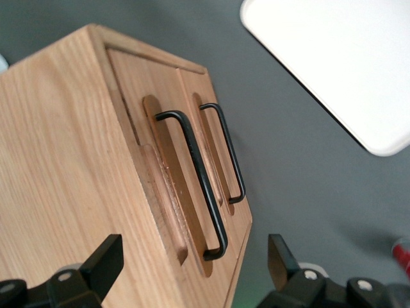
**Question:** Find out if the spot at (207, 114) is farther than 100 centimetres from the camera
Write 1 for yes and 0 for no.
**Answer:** 0

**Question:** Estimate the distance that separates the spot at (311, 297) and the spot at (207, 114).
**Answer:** Looks like 35.8 centimetres.

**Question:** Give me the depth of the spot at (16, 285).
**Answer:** About 9.2 centimetres from the camera.

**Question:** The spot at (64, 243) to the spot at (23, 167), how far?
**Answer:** Around 8.7 centimetres, point to point.

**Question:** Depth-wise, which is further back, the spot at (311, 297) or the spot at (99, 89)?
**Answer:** The spot at (99, 89) is more distant.

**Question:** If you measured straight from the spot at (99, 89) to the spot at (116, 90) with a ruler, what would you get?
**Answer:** It comes to 1.4 centimetres.

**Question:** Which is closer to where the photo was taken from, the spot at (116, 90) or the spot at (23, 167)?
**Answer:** The spot at (116, 90) is closest.

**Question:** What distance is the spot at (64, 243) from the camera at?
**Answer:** That's 24.9 centimetres.

